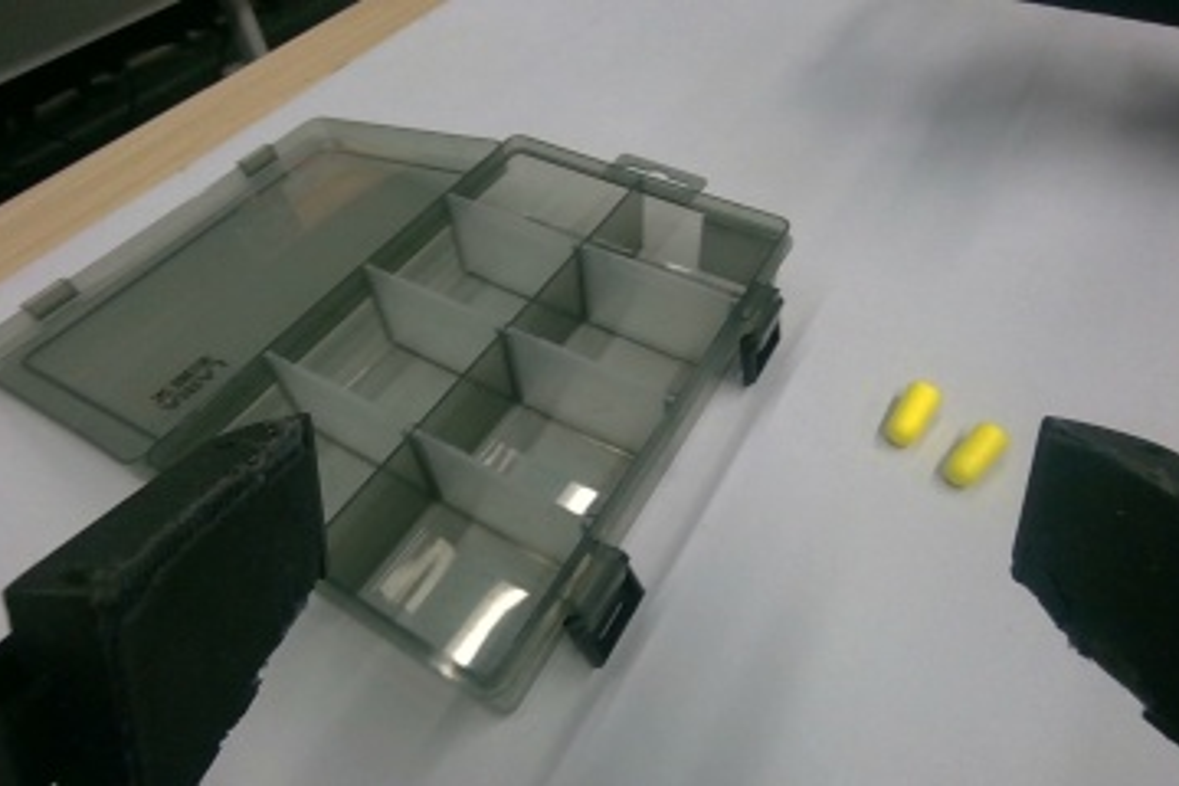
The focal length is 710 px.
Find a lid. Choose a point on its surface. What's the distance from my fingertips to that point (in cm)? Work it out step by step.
Where the fingertips would meet: pixel (670, 434), depth ≈ 11.2 cm
Lid: pixel (185, 302), depth ≈ 30.5 cm
Ahead = object depth − fingertip depth = 30.5 − 11.2 = 19.3 cm
Right of the fingertips ≈ -19.1 cm
Down from the fingertips ≈ -4.5 cm
Distance = √(ahead² + right² + down²) = √(19.3² + (-19.1)² + (-4.5)²) = 27.5 cm
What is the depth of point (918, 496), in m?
0.239
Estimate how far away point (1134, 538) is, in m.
0.072
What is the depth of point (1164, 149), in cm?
35.9
